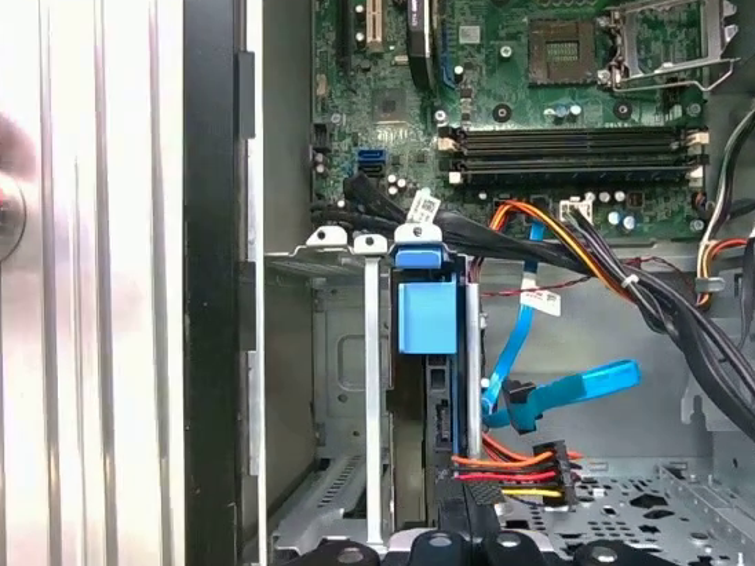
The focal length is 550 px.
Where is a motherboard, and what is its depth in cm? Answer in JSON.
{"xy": [464, 88], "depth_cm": 34.2}
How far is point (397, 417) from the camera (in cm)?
20.7
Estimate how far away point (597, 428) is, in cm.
35.3
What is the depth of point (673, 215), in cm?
33.5
